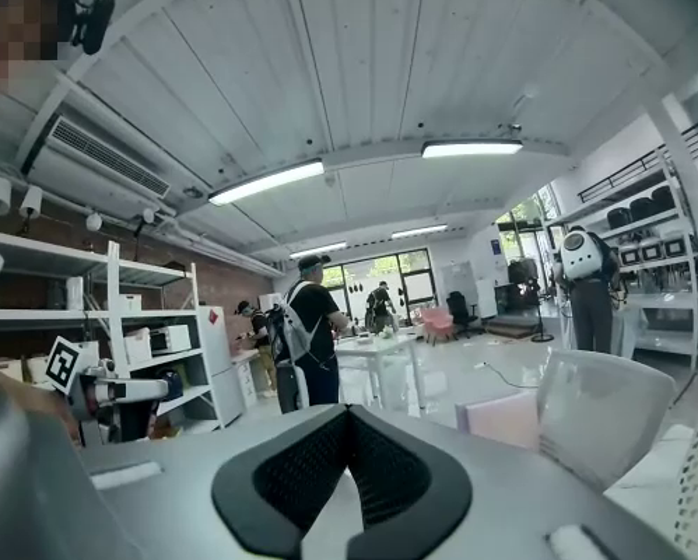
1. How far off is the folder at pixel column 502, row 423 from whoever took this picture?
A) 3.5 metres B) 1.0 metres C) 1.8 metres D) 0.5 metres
D)
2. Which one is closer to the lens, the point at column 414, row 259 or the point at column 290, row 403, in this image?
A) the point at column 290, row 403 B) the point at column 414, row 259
A)
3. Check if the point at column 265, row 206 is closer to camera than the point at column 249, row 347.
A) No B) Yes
B)
